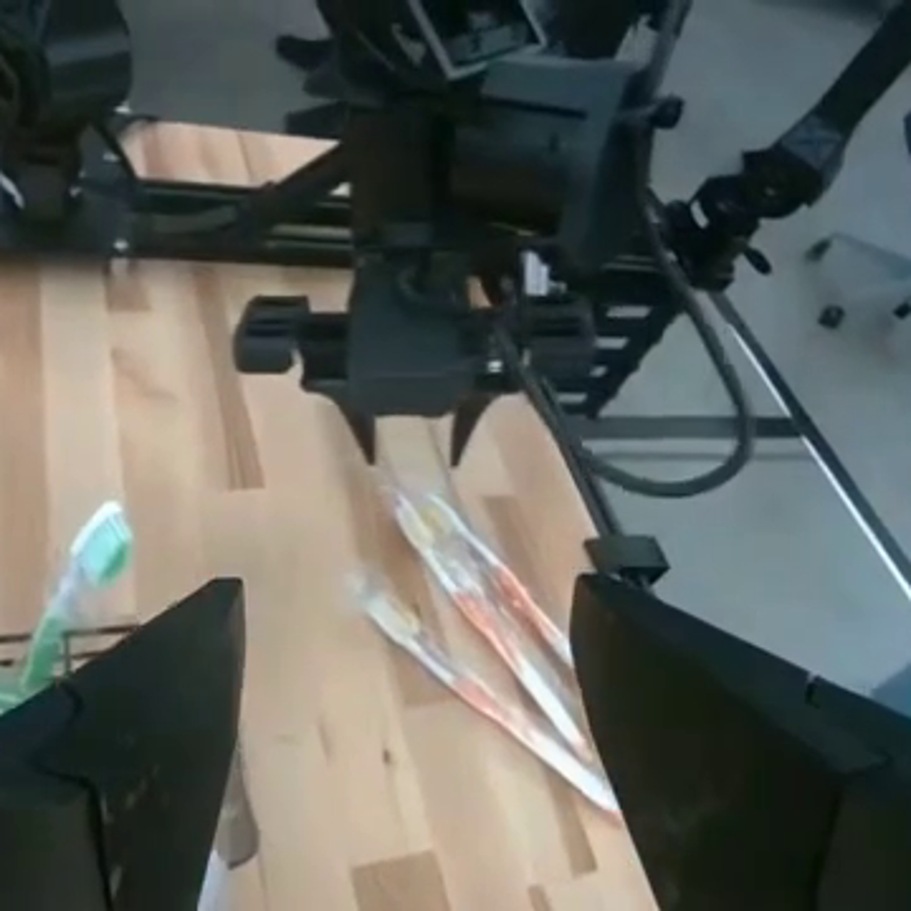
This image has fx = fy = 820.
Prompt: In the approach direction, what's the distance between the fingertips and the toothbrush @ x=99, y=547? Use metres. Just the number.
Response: 0.141

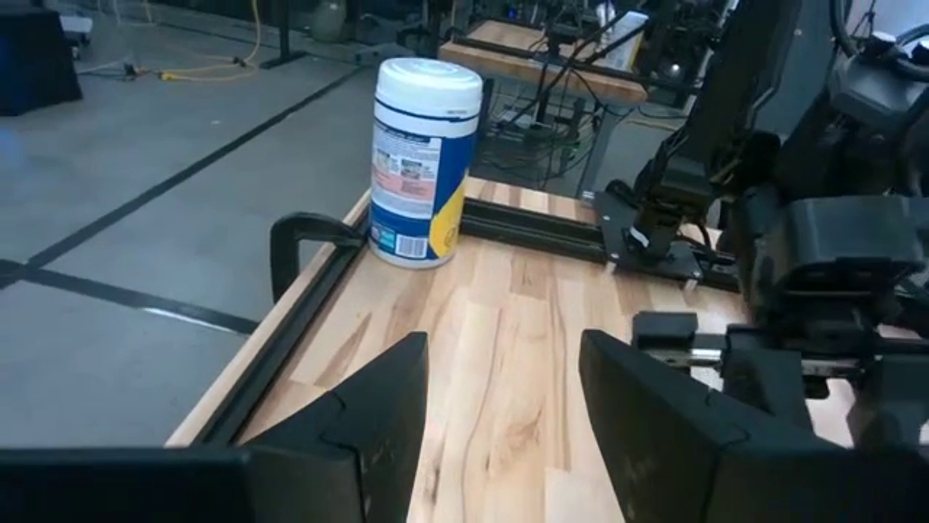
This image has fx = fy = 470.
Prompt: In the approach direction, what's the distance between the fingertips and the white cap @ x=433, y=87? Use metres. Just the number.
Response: 0.381

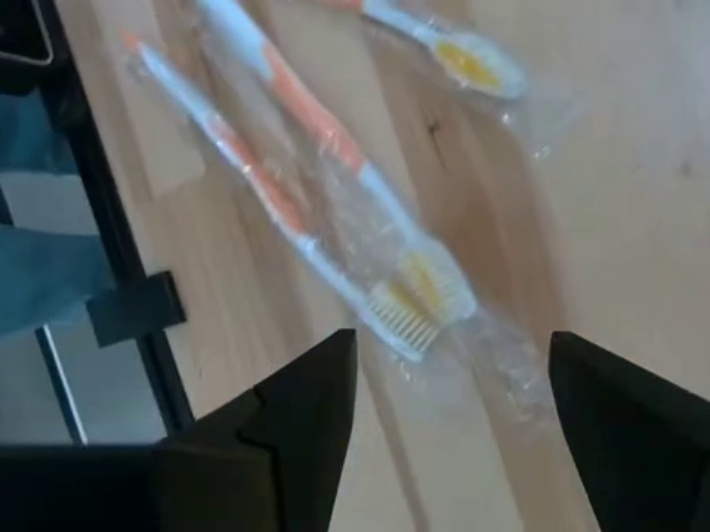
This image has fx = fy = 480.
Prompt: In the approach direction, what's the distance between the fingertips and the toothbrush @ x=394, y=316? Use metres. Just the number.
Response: 0.068

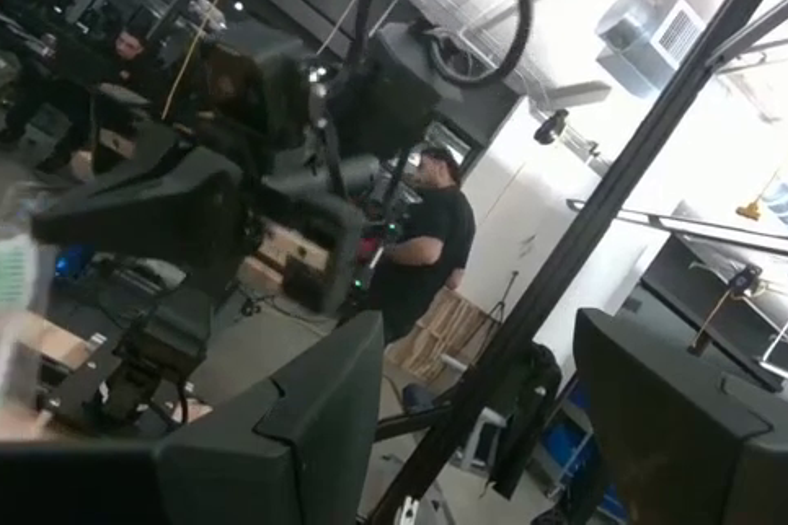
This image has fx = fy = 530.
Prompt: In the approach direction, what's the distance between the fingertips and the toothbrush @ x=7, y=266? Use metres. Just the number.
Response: 0.091

